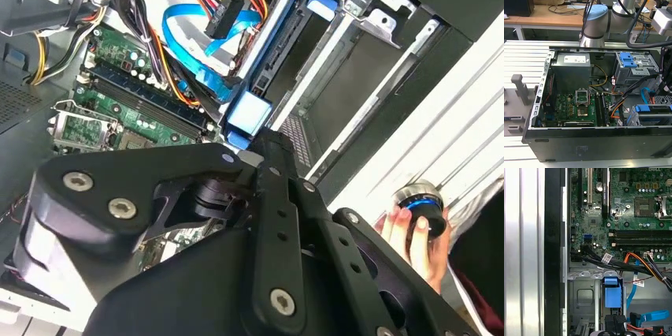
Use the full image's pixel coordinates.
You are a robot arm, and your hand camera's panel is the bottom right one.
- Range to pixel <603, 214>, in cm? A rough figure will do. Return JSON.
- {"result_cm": 32}
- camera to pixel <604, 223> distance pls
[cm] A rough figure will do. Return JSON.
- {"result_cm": 37}
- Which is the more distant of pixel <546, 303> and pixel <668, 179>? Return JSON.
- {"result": "pixel <668, 179>"}
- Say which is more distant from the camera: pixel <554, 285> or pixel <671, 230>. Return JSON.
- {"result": "pixel <671, 230>"}
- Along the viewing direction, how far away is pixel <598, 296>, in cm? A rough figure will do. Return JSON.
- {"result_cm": 23}
